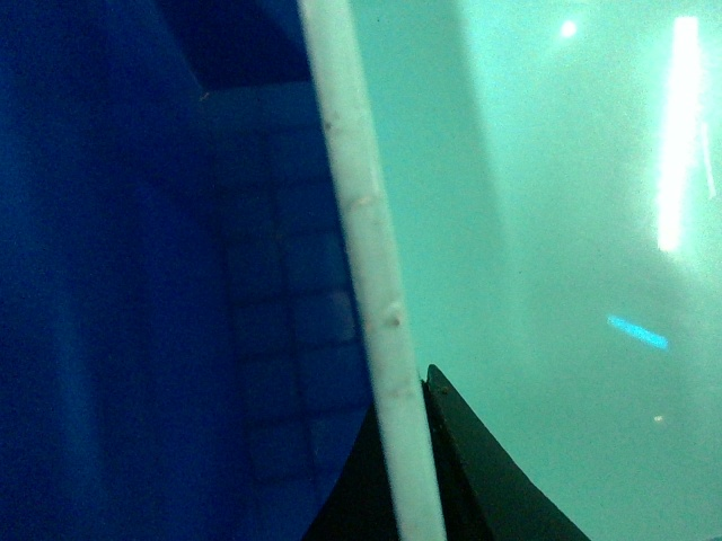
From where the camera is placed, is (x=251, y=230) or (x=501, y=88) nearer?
(x=501, y=88)

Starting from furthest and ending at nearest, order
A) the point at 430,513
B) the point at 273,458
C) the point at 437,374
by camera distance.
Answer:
the point at 273,458, the point at 437,374, the point at 430,513

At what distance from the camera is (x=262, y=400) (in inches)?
9.01

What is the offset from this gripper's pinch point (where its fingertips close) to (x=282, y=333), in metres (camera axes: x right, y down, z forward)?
(-0.054, 0.004, 0.131)

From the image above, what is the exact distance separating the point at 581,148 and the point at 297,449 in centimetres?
18.4

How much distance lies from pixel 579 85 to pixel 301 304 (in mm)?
152

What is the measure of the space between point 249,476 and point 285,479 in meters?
0.018

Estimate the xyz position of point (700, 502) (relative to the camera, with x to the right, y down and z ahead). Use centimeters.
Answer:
(11.1, 7.6, 15.5)

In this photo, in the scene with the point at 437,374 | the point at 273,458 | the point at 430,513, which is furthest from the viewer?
the point at 273,458

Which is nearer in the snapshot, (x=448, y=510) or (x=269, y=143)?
(x=448, y=510)

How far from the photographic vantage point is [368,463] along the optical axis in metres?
0.071

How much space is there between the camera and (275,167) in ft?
0.762

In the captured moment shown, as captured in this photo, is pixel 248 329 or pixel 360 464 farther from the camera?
pixel 248 329

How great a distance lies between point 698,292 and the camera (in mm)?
164

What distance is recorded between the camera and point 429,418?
0.087 m

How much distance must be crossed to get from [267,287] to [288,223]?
0.112 feet

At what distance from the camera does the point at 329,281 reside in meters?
0.225

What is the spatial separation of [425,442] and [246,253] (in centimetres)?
18.5

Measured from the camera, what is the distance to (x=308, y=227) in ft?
0.741

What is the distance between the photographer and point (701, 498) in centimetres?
15.6

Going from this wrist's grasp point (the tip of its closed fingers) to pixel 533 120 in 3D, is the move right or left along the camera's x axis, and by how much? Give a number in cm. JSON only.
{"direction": "right", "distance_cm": 4.3}

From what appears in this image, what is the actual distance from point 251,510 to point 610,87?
0.761 ft

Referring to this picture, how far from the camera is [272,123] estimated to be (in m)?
0.235

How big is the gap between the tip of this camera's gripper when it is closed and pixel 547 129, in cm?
10.0

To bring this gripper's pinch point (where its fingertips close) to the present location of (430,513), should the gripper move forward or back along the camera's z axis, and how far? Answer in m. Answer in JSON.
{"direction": "back", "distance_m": 0.035}

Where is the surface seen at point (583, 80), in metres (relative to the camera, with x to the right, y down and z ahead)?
(0.068, -0.065, 0.147)

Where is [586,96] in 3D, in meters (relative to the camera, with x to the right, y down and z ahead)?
(0.069, -0.060, 0.148)
